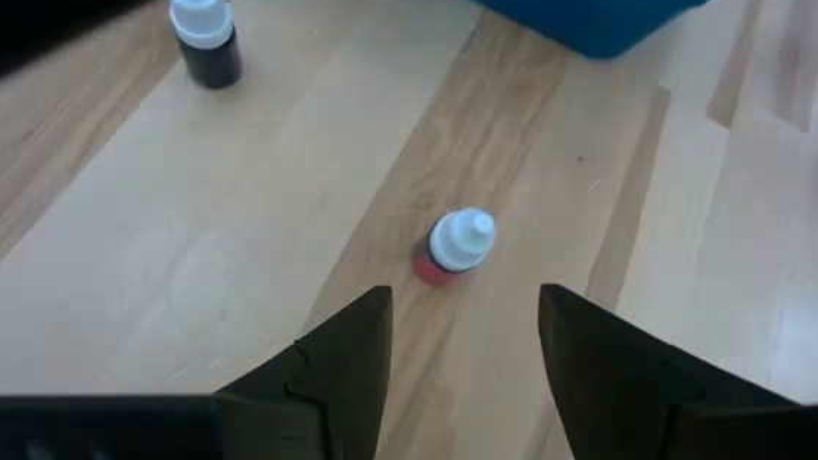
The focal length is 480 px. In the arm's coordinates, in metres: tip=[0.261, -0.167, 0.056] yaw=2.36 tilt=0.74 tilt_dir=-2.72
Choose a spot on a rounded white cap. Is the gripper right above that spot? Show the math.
Rounded white cap: at (457, 245)
Going straight down, the gripper lands at: (397, 338)
Offset right in the image ≈ 0.008 m
Offset up in the image ≈ 0.023 m
Image right, in the arm's axes = (cos(yaw), sin(yaw)) = (cos(2.36), sin(2.36)) = (-0.710, 0.704)
Image up, in the arm's axes = (-sin(yaw), cos(yaw)) = (-0.704, -0.710)
Move = offset right × image right + offset up × image up = 0.008 × (-0.710, 0.704) + 0.023 × (-0.704, -0.710) = (-0.022, -0.011) m
Goal = tip + move = (0.261, -0.167) + (-0.022, -0.011) = (0.239, -0.178) m
Distance to move = √((-0.022)² + (-0.011)²) = 0.025 m
Lined up (within 0.02 m)? 0.025 ≥ 0.02, so no
